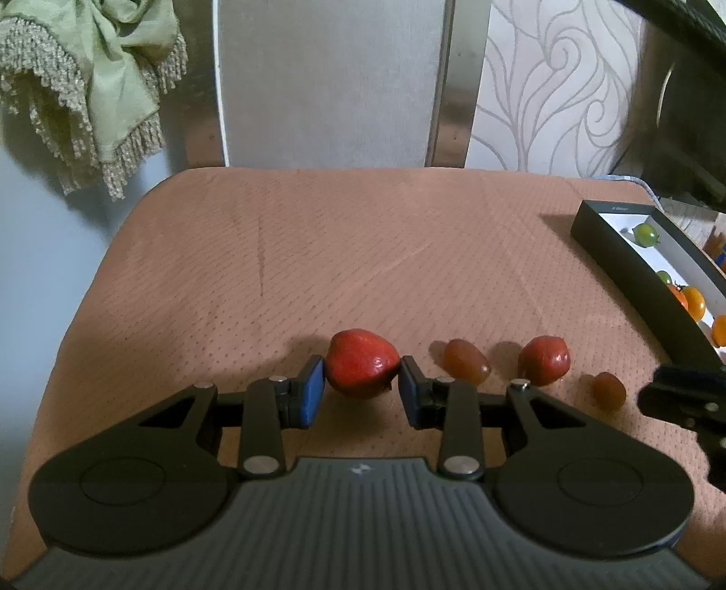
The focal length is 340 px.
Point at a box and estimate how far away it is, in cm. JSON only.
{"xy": [603, 226], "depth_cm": 26.1}
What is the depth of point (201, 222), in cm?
28.5
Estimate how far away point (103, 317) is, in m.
0.192
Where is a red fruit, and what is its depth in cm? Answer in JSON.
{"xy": [361, 361], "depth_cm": 13.7}
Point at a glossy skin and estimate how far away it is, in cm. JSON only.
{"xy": [465, 361], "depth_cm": 17.7}
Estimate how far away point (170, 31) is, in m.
0.233
